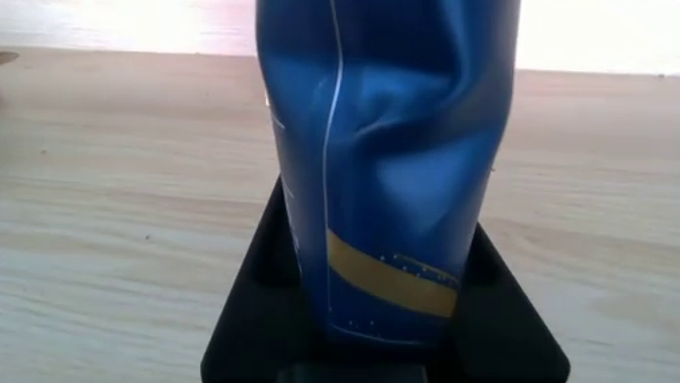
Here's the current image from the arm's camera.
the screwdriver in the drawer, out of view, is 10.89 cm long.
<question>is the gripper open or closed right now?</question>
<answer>it's hard to say for sure, since the jaws can't be made out clearly in the dark area at the bottom.</answer>
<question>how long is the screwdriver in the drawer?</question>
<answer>the screwdriver is 10.89 cm long.</answer>
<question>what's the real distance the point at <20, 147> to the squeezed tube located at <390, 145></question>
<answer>0.384 metres</answer>
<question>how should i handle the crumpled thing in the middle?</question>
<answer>gently, without squeezing it hard</answer>
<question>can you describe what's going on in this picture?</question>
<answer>a shiny, crumpled blue package with a gold stripe near its lower end fills the middle of the view. there's a dark black shape around its lower end, and behind it is a pale wood-grain surface with a bright strip along the top.</answer>
